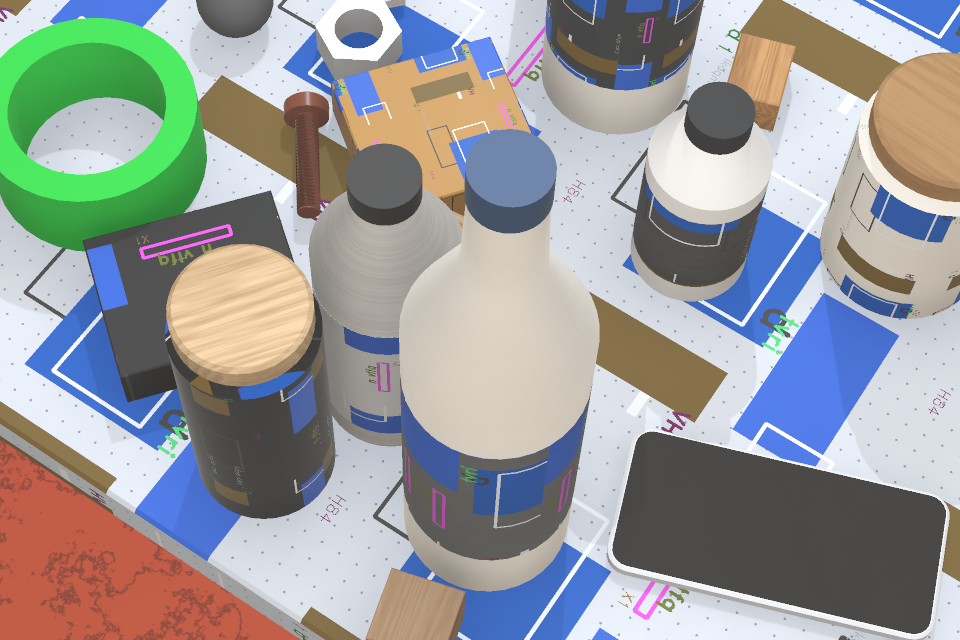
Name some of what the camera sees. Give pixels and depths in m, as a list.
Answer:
- bottle (373, 282): 0.799 m
- jar (252, 379): 0.777 m

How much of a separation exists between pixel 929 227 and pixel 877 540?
5.69 inches

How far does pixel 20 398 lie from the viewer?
932 millimetres

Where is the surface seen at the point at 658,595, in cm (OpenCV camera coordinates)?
(8.1, 12.5, 89.4)

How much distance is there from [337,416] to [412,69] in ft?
0.61

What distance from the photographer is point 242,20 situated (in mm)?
1003

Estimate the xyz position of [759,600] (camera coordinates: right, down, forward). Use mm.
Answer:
(126, 126, 886)

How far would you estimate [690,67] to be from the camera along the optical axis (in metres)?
1.03

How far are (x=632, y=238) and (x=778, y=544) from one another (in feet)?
0.56

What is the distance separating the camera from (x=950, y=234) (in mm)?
883

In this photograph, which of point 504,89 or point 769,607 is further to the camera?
point 504,89

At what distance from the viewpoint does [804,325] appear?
960 mm

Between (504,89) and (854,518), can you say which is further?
(504,89)

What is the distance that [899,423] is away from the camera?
36.87 inches

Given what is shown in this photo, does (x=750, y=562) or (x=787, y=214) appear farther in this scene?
(x=787, y=214)

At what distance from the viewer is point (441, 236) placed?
0.81 meters

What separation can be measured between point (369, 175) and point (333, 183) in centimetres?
22.0

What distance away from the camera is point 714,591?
0.89 m
